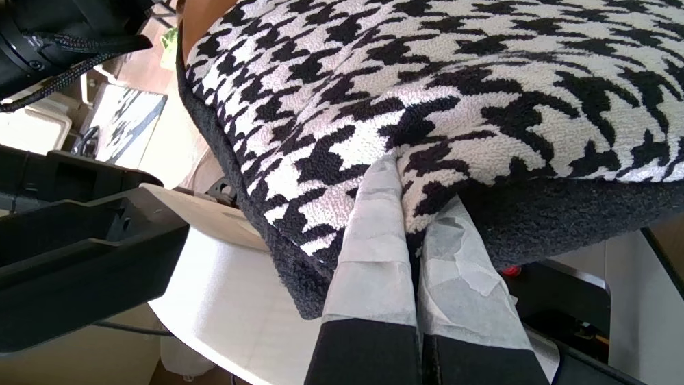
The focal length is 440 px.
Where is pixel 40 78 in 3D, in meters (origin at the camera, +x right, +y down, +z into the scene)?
(-0.240, -0.091, 0.361)

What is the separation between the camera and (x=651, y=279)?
17.34 inches

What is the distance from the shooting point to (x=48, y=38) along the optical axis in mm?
336

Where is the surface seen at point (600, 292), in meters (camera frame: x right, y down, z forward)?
(0.281, 0.109, 0.465)

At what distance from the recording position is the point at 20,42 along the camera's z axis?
33.6cm

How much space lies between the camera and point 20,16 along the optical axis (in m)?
0.329

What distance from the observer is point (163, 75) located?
2.100 m

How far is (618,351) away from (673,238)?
307 millimetres

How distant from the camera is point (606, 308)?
1.502ft

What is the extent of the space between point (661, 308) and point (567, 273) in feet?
0.309

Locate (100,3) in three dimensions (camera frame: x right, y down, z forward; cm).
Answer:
(-17.3, -13.6, 32.5)

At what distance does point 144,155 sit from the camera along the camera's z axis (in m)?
1.959

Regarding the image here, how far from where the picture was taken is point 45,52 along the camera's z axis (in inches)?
13.46

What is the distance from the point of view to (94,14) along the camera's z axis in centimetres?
32.7

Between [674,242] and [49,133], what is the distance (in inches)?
101.74
